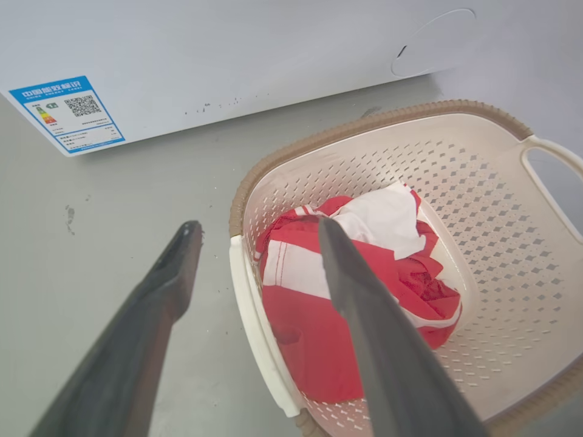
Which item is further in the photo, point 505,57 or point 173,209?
point 505,57

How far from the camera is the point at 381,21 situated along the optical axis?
1.092ft

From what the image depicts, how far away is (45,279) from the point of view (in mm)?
334

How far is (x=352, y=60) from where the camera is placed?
378mm

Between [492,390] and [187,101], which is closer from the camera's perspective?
[492,390]

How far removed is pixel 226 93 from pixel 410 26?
23.4 cm

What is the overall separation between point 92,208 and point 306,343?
1.038ft

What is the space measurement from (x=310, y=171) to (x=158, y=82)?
0.621 ft

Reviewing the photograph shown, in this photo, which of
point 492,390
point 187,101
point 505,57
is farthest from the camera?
point 505,57

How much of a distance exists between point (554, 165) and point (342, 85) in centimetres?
33.7

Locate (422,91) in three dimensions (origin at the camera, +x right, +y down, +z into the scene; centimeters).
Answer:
(20.7, -20.0, 47.6)

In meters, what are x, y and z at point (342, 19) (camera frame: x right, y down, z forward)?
(0.054, -0.212, 0.312)

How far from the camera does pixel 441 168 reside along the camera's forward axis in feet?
1.158

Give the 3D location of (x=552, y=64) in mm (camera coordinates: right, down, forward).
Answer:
(459, -272, 526)

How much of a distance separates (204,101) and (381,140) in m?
0.214

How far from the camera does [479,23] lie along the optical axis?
0.388 meters

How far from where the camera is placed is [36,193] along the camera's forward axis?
36.7cm

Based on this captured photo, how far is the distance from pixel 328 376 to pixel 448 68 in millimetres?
473

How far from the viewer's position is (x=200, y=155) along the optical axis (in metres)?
0.407

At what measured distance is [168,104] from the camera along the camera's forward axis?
338 millimetres

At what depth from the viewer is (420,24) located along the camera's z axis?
0.357 metres

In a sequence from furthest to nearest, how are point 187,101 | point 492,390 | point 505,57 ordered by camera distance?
point 505,57
point 187,101
point 492,390

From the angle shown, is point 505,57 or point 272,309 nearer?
point 272,309
